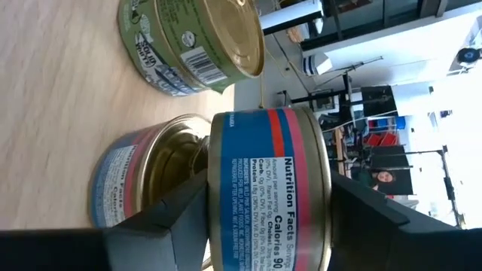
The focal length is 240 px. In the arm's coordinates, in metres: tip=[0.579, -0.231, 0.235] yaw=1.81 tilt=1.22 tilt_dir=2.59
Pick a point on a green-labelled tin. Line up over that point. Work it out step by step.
Green-labelled tin: pixel (192, 41)
Where the gripper would land: (133, 189)
Gap right in the image ~ -0.017 m (as if seen from straight overhead; perspective puts the point's pixel right of the landing spot)
Gap up in the image ~ 0.077 m
Image right, in the arm's axes = (cos(yaw), sin(yaw)) = (cos(1.81), sin(1.81)) = (-0.237, 0.972)
Image up, in the arm's axes = (-sin(yaw), cos(yaw)) = (-0.972, -0.237)
Move = gap right * image right + gap up * image up = -0.017 * (-0.237, 0.972) + 0.077 * (-0.972, -0.237) = (-0.071, -0.035) m
New position = tip + move = (0.579, -0.231) + (-0.071, -0.035) = (0.508, -0.266) m
Distance to move = sqrt((-0.071)**2 + (-0.035)**2) = 0.079 m
Lined up to begin with (within 0.02 m)? 0.079 >= 0.02, so no
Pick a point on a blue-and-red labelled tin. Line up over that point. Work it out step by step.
Blue-and-red labelled tin: pixel (269, 192)
Where the gripper would land: (133, 189)
Gap right in the image ~ -0.021 m (as if seen from straight overhead; perspective puts the point's pixel right of the landing spot)
Gap up in the image ~ -0.009 m
Image right, in the arm's axes = (cos(yaw), sin(yaw)) = (cos(1.81), sin(1.81)) = (-0.237, 0.972)
Image up, in the arm's axes = (-sin(yaw), cos(yaw)) = (-0.972, -0.237)
Move = gap right * image right + gap up * image up = -0.021 * (-0.237, 0.972) + (-0.009) * (-0.972, -0.237) = (0.014, -0.018) m
New position = tip + move = (0.579, -0.231) + (0.014, -0.018) = (0.593, -0.249) m
Distance to move = sqrt(0.014**2 + (-0.018)**2) = 0.023 m
Lined up to begin with (within 0.02 m)? 0.023 >= 0.02, so no
